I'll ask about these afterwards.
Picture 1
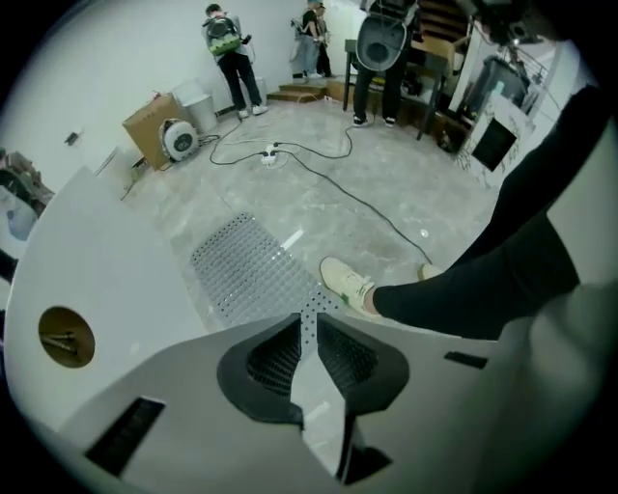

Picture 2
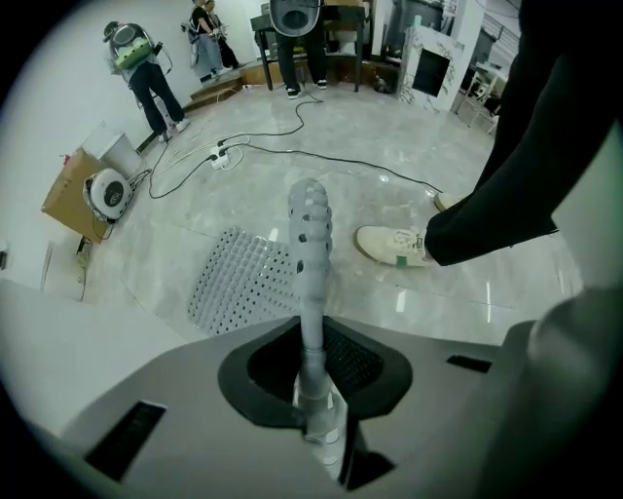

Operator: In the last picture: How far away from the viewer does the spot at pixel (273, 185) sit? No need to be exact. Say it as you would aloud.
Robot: Five hundred fifty-nine millimetres.
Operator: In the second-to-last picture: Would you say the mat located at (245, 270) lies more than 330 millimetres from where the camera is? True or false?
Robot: True.
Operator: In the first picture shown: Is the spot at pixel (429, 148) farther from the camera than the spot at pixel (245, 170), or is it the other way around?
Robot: The spot at pixel (429, 148).
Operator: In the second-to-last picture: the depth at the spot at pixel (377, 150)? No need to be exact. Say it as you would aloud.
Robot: Nine hundred twenty-four millimetres.
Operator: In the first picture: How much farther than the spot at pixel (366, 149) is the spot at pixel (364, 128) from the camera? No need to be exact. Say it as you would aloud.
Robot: One hundred eighty-eight millimetres.
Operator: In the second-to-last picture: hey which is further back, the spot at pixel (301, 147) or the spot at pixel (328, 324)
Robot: The spot at pixel (301, 147).
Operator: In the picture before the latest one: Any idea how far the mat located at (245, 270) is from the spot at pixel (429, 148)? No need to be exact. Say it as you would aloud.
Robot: One thousand eight hundred thirty-nine millimetres.
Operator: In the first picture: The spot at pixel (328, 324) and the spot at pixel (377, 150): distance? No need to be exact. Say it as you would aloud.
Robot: One thousand two hundred thirty-three millimetres.
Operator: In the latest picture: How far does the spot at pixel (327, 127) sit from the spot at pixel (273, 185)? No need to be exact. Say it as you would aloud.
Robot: Five hundred thirty-eight millimetres.
